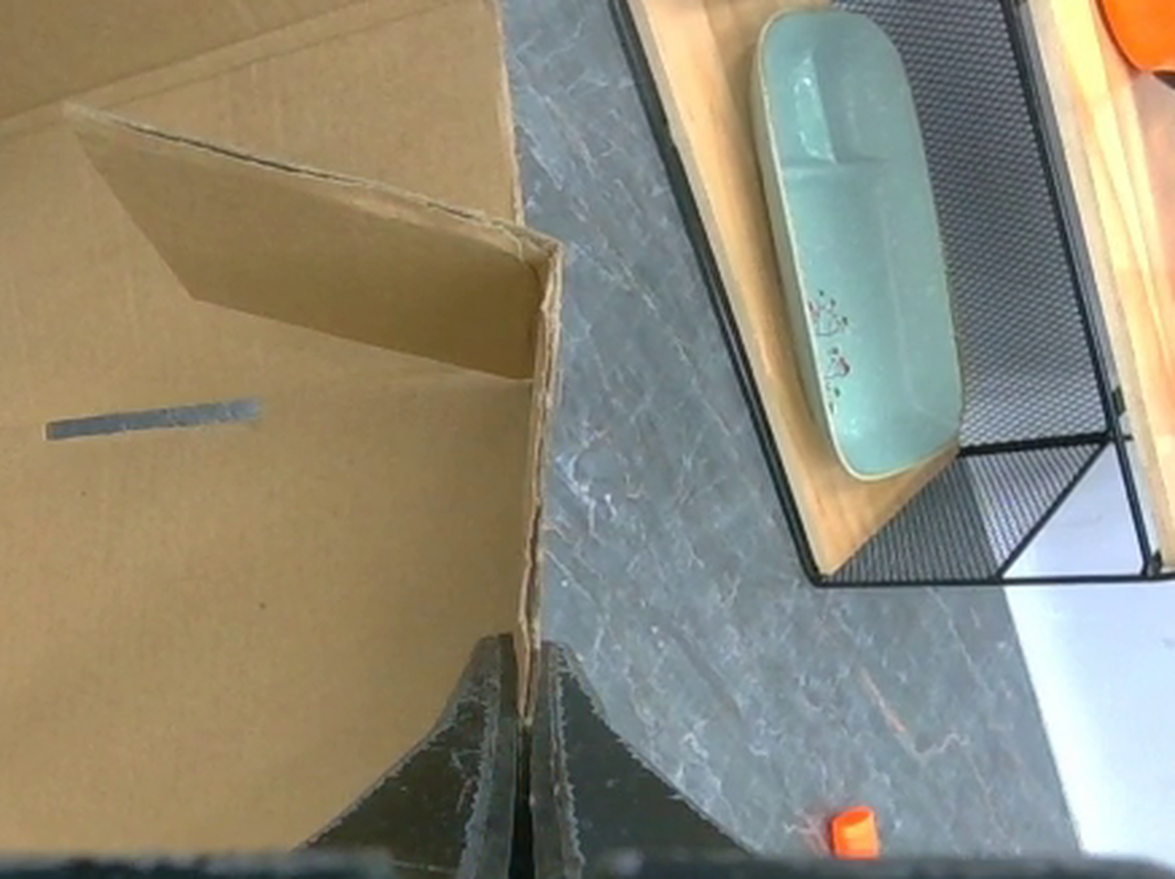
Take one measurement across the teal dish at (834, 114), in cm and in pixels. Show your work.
Physical size: about 21.8 cm
Edge pixels: (814, 12), (901, 472)
Size in the image = sqrt((901 - 814)^2 + (472 - 12)^2) = 468 px
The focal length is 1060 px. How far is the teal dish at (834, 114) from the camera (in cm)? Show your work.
Distance from the camera = focal length * physical size / size in the image = 1060 * 21.8 / 468 = 49.4 cm
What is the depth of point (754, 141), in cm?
48.2
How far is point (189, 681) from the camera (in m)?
0.189
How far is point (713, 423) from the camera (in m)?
0.479
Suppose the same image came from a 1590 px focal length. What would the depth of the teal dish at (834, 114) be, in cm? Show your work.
Distance from the camera = focal length * physical size / size in the image = 1590 * 21.8 / 468 = 74.1 cm
